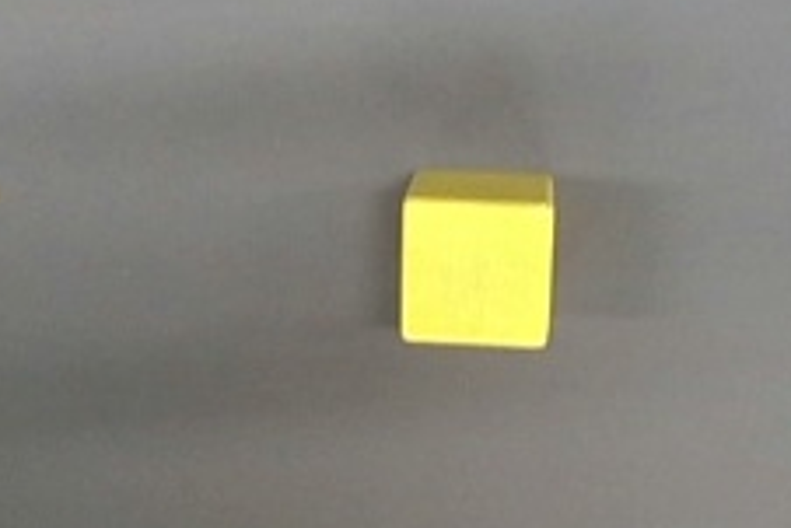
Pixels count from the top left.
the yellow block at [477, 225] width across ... 4.9 cm
